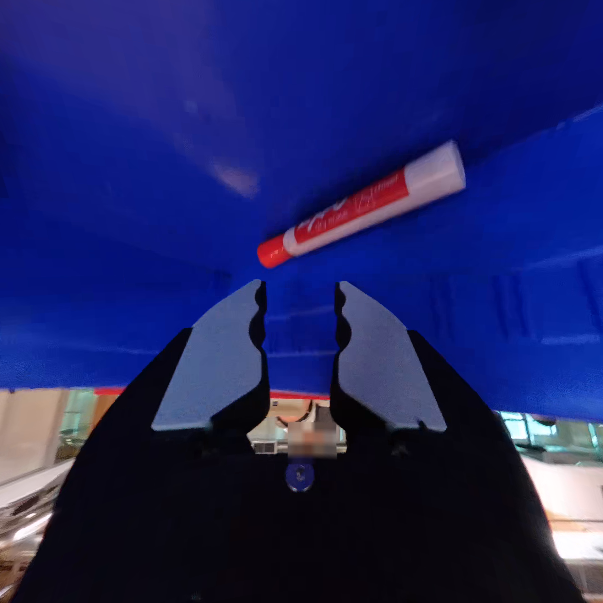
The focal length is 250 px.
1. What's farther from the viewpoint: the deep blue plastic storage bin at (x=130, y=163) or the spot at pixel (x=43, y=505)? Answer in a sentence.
From the camera's viewpoint, the farther of the deep blue plastic storage bin at (x=130, y=163) and the spot at pixel (x=43, y=505) is the spot at pixel (x=43, y=505).
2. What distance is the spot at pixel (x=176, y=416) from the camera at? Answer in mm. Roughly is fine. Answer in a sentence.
In this image, the depth of the spot at pixel (x=176, y=416) is roughly 64 mm.
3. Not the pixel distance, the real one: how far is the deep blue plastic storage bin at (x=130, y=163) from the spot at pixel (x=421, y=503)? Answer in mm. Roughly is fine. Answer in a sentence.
distance from the deep blue plastic storage bin at (x=130, y=163) to the spot at pixel (x=421, y=503) is roughly 157 mm
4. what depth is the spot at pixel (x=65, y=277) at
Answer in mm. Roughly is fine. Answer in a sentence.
Looking through the camera, the spot at pixel (x=65, y=277) is about 164 mm away.
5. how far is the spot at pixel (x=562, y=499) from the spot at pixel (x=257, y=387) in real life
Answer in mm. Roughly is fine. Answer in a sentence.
As the crow flies, the spot at pixel (x=257, y=387) to the spot at pixel (x=562, y=499) is 5716 mm.
